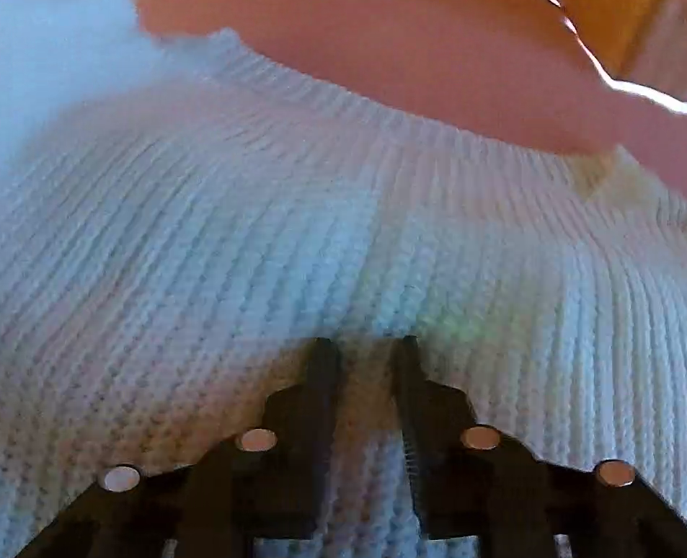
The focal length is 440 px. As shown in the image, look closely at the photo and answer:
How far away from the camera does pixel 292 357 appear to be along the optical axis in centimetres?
11.4

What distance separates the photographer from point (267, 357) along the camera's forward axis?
113 millimetres

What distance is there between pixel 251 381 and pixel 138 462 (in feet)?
0.117

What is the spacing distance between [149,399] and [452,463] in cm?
7.3

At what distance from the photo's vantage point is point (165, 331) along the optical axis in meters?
0.112

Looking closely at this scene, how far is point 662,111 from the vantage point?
0.698 ft

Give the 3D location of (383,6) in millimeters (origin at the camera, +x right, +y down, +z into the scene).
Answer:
(24, -165, 234)

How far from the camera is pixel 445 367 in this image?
0.117 m

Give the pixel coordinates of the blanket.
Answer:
(334, 205)

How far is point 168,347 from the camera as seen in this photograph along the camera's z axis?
0.361ft

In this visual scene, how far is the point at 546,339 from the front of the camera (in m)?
0.123

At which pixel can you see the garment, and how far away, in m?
(213, 265), 0.125 m

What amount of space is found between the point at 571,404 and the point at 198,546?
0.103 meters

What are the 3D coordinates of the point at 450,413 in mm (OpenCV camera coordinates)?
(21, 27, 85)

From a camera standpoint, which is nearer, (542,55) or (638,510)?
(638,510)

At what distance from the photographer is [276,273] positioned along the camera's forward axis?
126mm

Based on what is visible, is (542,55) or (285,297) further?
(542,55)

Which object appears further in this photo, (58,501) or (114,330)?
(114,330)
